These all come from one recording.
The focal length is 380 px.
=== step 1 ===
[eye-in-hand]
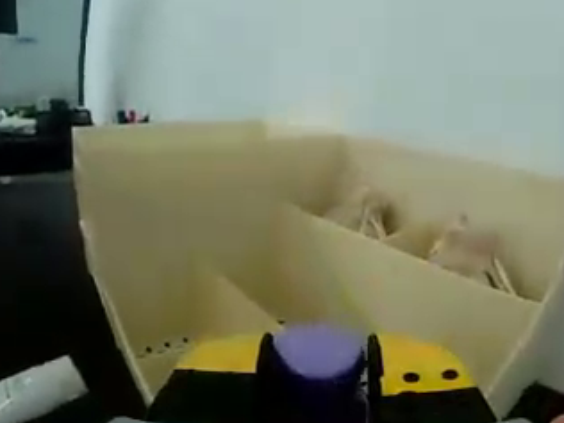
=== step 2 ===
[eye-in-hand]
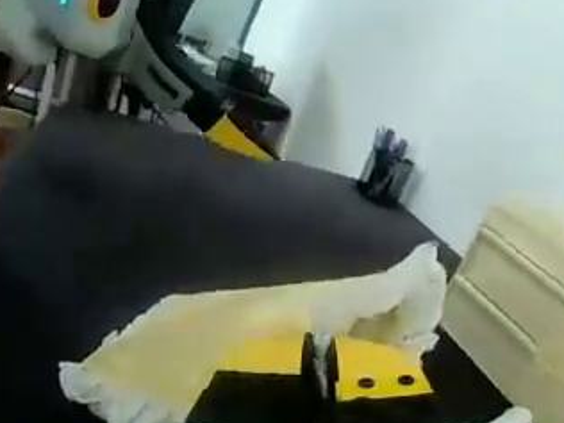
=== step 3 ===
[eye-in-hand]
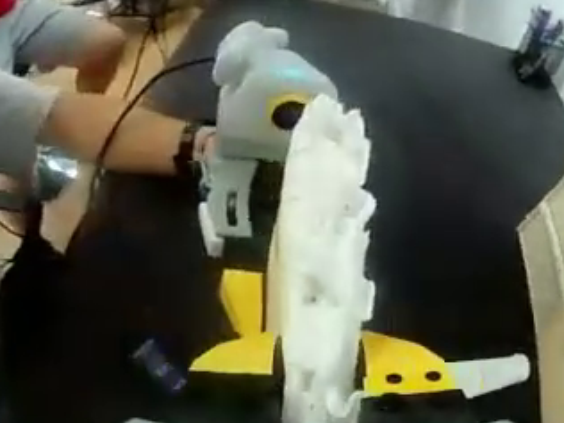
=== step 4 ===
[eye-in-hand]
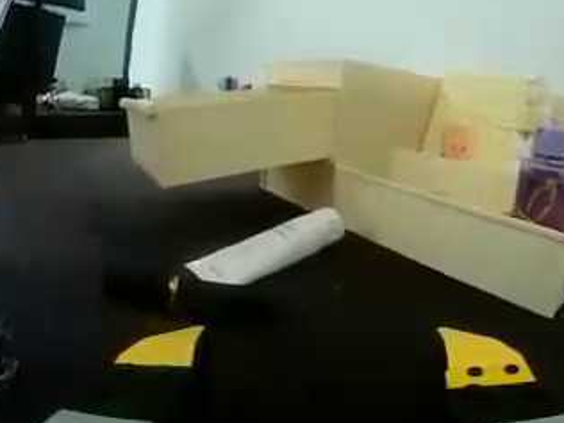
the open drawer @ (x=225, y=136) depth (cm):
26.8
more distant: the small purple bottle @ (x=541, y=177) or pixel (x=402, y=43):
pixel (x=402, y=43)
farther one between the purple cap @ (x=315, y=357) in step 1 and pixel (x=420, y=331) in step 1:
pixel (x=420, y=331) in step 1
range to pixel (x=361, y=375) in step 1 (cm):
9.3
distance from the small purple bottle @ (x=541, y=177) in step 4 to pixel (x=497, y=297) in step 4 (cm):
8.2
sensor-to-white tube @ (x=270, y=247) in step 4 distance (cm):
24.7
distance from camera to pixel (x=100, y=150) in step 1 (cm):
21.4
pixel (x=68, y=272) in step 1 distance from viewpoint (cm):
35.1
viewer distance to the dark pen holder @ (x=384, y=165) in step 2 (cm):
72.3
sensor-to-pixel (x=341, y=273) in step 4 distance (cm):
24.8
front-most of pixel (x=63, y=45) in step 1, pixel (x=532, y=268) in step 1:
pixel (x=532, y=268) in step 1
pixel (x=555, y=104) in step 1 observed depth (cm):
17.5
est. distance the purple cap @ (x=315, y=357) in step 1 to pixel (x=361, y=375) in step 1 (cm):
1.3
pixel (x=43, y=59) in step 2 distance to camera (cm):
15.5
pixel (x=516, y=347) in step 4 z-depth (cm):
15.9
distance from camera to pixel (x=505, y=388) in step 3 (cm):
28.5
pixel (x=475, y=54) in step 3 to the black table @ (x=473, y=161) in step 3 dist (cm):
29.7
